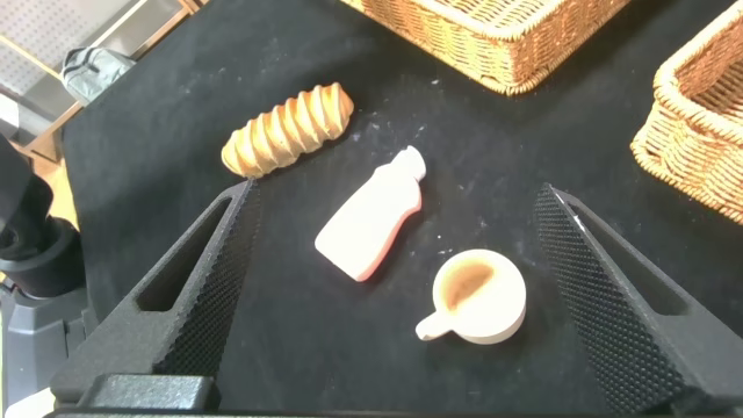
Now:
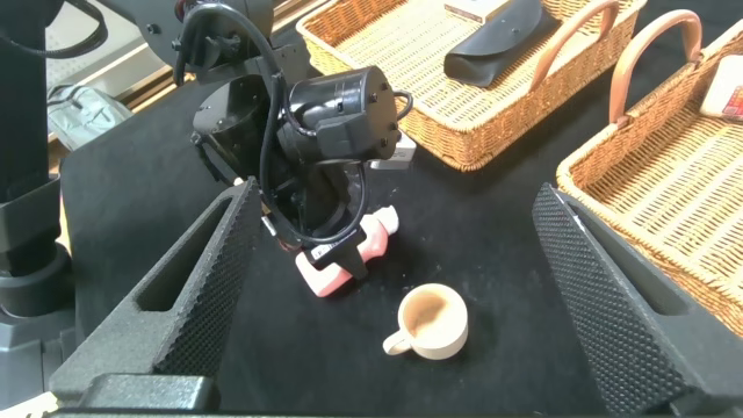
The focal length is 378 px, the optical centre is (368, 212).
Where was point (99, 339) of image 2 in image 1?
on the gripper
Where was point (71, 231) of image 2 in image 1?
[77, 205]
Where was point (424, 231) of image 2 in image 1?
[462, 177]
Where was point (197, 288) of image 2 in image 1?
on the gripper
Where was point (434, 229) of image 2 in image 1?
[475, 174]
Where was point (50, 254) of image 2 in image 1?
[54, 234]
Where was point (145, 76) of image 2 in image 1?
[157, 28]
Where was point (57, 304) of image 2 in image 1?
[75, 283]
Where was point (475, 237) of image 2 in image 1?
[529, 181]
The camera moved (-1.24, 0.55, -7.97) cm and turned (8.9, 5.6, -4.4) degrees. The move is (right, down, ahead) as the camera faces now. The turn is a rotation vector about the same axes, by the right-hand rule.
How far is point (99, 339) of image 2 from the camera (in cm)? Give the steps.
Same point in image 1: it moves with the camera, so can't triangulate
Depth by eye ≈ 7.2 cm
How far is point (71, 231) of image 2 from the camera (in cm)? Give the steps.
Same point in image 1: (77, 205)
Lens distortion: small
Corrected for the turn = (77, 205) rotated by (-8.9, -5.6, 4.4) degrees = (11, 240)
Shift in x = 11 - 71 = -60 px
Pixels from centre = 11 - 368 = -357 px
Depth = (focal length · move right - pixels from centre · move ahead) / shift = (378 · (-1.24) - (-357) · (-7.97)) / (-60) = (-468.72 - 2845.29) / (-60) = -3314.01 / (-60) = 55.2 cm
